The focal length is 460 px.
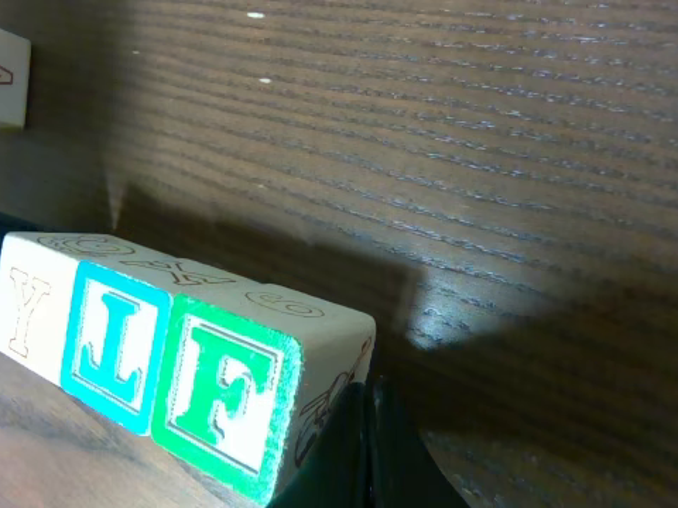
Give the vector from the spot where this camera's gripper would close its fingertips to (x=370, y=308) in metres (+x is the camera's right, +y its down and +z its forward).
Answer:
(0.004, -0.023, 0.005)

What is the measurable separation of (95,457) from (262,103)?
0.389 feet

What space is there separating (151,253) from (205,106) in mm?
41

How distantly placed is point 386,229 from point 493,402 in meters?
0.041

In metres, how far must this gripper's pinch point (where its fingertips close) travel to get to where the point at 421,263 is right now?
0.035

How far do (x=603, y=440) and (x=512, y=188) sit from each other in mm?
48

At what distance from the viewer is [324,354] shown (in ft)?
0.261

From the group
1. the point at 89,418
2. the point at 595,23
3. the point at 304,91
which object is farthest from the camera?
the point at 89,418

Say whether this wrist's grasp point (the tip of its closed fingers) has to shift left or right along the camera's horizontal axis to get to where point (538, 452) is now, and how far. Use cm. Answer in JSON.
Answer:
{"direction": "right", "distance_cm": 3.4}

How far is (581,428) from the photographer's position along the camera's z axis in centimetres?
8.0

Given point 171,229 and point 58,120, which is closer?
point 171,229

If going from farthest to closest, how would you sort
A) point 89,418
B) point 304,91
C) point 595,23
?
point 89,418
point 304,91
point 595,23

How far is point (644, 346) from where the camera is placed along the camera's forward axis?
2.99 inches

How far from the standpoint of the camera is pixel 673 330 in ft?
0.243

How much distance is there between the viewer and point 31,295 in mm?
106

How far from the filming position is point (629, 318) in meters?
0.077

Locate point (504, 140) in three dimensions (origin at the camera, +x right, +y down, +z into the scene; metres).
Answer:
(0.032, -0.022, 0.087)

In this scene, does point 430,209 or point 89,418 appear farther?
point 89,418

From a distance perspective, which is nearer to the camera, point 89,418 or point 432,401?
point 432,401

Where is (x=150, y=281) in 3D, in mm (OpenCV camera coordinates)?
(-37, 5, 91)

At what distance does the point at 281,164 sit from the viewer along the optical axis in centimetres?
11.2

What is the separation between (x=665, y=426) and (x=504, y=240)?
0.135ft

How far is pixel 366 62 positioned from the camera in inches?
3.99

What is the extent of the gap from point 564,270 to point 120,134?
127mm

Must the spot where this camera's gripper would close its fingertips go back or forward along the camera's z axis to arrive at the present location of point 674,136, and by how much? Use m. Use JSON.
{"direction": "back", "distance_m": 0.021}

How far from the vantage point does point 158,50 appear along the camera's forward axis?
13.2cm

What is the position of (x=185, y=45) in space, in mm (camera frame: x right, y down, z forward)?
(-42, -58, 127)
